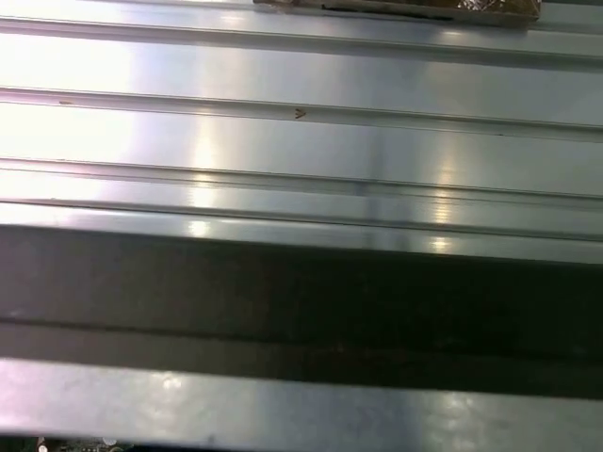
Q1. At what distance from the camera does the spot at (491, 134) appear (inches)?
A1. 8.5 inches.

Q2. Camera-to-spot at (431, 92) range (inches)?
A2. 8.4 inches.

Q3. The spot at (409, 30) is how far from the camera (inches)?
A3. 8.4 inches.

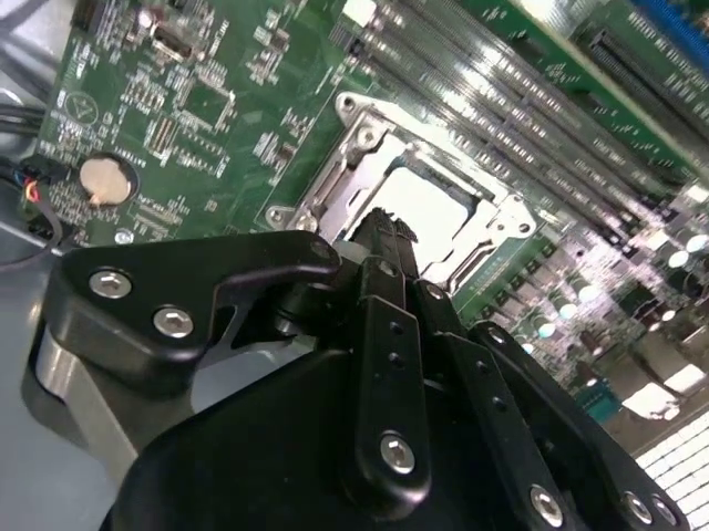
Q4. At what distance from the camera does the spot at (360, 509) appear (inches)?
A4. 2.3 inches.

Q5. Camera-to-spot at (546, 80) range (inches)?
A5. 6.3 inches.

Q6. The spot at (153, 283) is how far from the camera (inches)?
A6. 3.0 inches.

